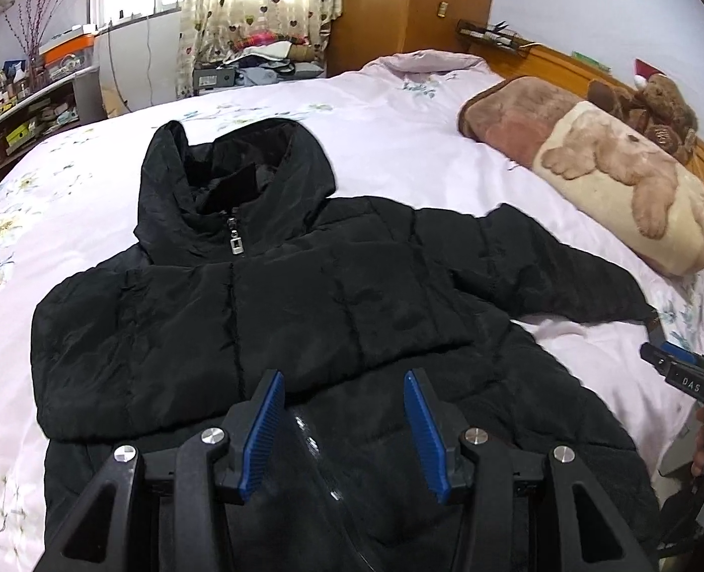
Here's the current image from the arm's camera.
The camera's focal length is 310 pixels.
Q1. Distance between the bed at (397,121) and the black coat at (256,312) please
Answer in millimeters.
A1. 671

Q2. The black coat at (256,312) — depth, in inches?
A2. 10.4

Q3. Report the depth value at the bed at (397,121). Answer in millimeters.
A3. 719

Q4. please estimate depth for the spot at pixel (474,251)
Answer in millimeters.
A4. 336

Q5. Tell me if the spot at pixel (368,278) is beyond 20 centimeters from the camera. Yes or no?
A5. Yes.

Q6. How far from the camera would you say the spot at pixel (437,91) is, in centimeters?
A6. 94.4

